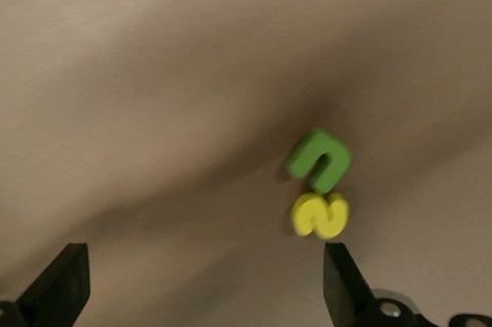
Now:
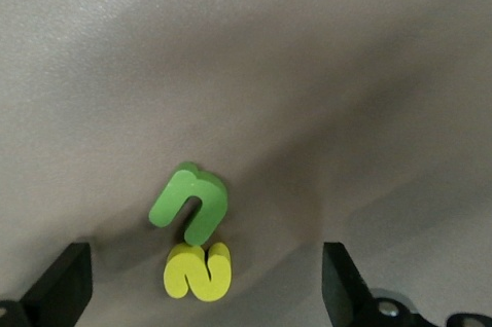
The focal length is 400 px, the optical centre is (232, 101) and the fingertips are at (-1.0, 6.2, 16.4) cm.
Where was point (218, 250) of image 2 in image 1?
[338, 197]
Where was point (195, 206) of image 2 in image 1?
[319, 162]
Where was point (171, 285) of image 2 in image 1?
[298, 225]
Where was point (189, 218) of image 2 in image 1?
[315, 172]
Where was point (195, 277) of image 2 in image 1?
[318, 218]
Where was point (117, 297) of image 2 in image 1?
[249, 236]
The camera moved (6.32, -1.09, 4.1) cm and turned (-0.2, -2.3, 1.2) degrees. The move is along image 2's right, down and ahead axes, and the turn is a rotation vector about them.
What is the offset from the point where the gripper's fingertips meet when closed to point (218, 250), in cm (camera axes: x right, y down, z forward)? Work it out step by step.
Same point in image 1: (338, 197)
Lens distortion: small
Without the rotation = (338, 197) rotated by (0.2, 2.3, -1.2) degrees = (357, 194)
Disparity in x = 357 - 218 = 139 px
Pixels from centre = 357 - 232 = 125 px
Depth = (focal length × move right - pixels from centre × move ahead) / disparity = (400 × 6.32 - 125 × 4.1) / 139 = (2528 - 512.5) / 139 = 2015.5 / 139 = 14.5 cm
Right of the camera = (x - centre x) × depth / focal length = (218 - 232) × 14.5 / 400 = -0.5 cm
Down from the camera = (y - centre y) × depth / focal length = (250 - 101) × 14.5 / 400 = 5.4 cm
From the fingertips = (right, down, depth) - fingertips = (-0.5, 5.4, 14.5) - (-1.0, 6.2, 16.4) = (0.5, -0.8, -1.9) cm
Between the fingers? yes
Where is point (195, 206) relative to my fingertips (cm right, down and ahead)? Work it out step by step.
Same point in image 1: (319, 162)
Lens distortion: small
Without the rotation = (319, 162) rotated by (0.2, 2.3, -1.2) degrees = (337, 159)
Disparity in x = 337 - 195 = 142 px
Pixels from centre = 337 - 232 = 105 px
Depth = (focal length × move right - pixels from centre × move ahead) / disparity = (400 × 6.32 - 105 × 4.1) / 142 = (2528 - 430.5) / 142 = 2097.5 / 142 = 14.8 cm
Right of the camera = (x - centre x) × depth / focal length = (195 - 232) × 14.8 / 400 = -1.4 cm
Down from the camera = (y - centre y) × depth / focal length = (206 - 101) × 14.8 / 400 = 3.9 cm
From the fingertips = (right, down, depth) - fingertips = (-1.4, 3.9, 14.8) - (-1.0, 6.2, 16.4) = (-0.4, -2.3, -1.6) cm
Between the fingers? no
